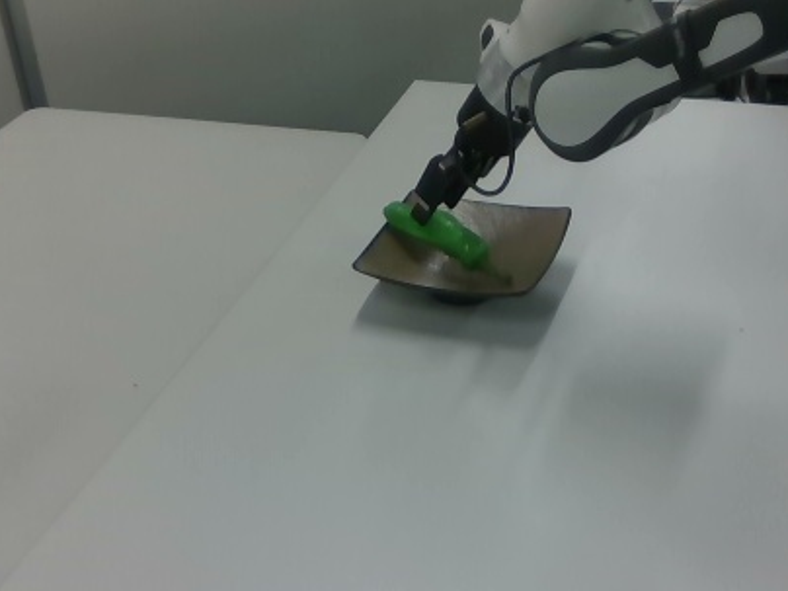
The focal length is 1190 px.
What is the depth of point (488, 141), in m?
1.246
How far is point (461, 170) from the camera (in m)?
1.290
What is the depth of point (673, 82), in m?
1.015
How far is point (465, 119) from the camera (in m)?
1.252
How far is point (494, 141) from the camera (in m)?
1.245
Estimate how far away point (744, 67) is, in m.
0.990
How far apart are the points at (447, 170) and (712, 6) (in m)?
0.346
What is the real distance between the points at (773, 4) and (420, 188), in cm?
43.9
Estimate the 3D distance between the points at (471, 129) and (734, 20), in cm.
33.5
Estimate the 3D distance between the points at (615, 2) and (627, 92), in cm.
12.3
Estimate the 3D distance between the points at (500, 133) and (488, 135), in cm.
1.3
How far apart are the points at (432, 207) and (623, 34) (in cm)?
29.9
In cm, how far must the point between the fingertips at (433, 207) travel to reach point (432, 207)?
4.2
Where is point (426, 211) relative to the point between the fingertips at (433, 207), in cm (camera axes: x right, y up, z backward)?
-1.2, -1.1, 4.0
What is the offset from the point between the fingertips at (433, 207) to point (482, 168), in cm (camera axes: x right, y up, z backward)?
5.1, 3.5, 4.8
